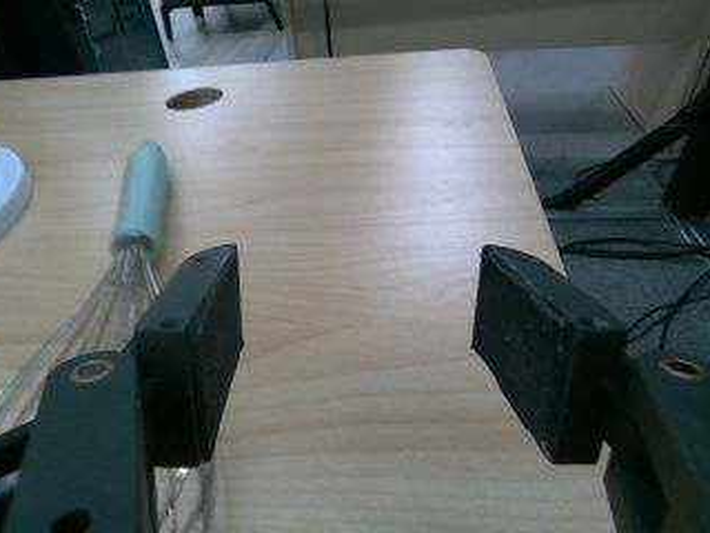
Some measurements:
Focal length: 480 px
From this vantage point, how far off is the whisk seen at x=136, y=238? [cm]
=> Around 21.8 cm.
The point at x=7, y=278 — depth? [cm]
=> 23.7 cm, roughly.
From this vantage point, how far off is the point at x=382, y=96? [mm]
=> That's 376 mm.
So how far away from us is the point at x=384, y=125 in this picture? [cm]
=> The point at x=384, y=125 sits about 33.7 cm away.
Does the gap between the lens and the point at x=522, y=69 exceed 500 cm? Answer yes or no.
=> No
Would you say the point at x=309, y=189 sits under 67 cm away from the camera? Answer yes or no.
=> Yes
